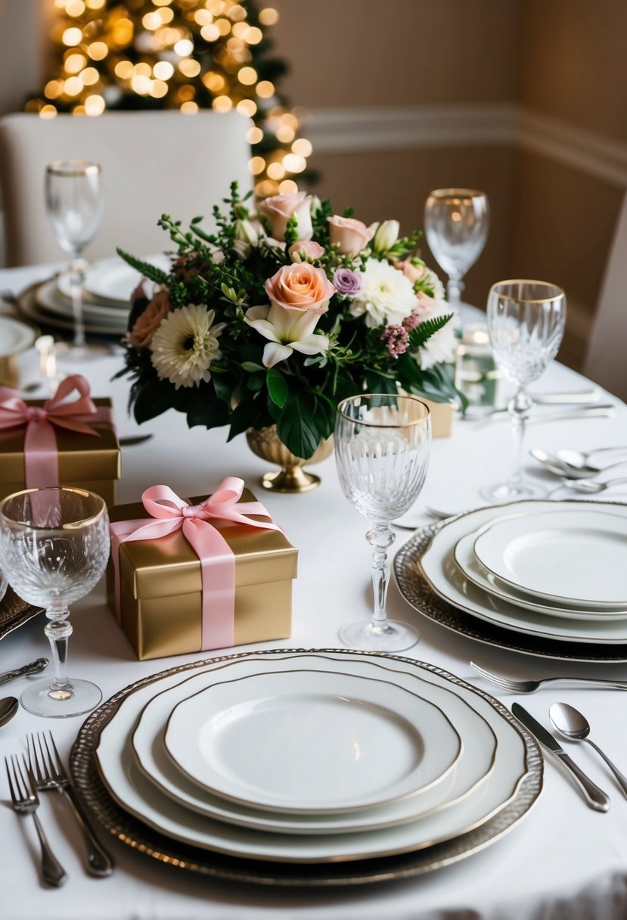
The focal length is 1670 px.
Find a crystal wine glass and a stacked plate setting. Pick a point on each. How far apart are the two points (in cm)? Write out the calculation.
Crystal wine glass: at (380, 491), depth ≈ 138.6 cm
Stacked plate setting: at (314, 757), depth ≈ 121.8 cm
Gap across the image ≈ 19.8 cm
Depth gap = 138.6 − 121.8 = 16.8 cm
Straight-line distance = √(gap across the image² + depth gap²) = √(19.8² + 16.8²) = 26.0 cm
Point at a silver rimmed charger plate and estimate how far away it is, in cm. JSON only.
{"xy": [288, 869], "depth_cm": 112.3}
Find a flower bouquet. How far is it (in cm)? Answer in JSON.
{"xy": [284, 321], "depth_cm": 154.3}
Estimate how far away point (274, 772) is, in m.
1.20
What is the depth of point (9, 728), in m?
1.29
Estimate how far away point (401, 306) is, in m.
1.60
